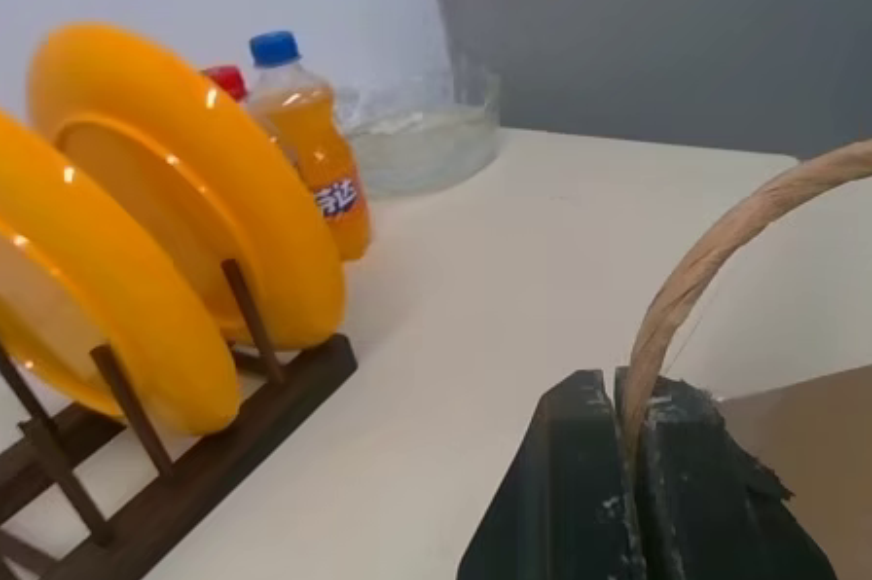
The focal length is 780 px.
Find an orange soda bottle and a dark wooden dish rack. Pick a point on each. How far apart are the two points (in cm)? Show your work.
Orange soda bottle: pixel (304, 127), depth ≈ 49.1 cm
Dark wooden dish rack: pixel (141, 499), depth ≈ 35.3 cm
Gap across the image ≈ 20.9 cm
Depth gap = 49.1 − 35.3 = 13.8 cm
Straight-line distance = √(gap across the image² + depth gap²) = √(20.9² + 13.8²) = 25.0 cm
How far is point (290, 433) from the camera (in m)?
0.398
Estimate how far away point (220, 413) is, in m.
0.356
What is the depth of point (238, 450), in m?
0.373
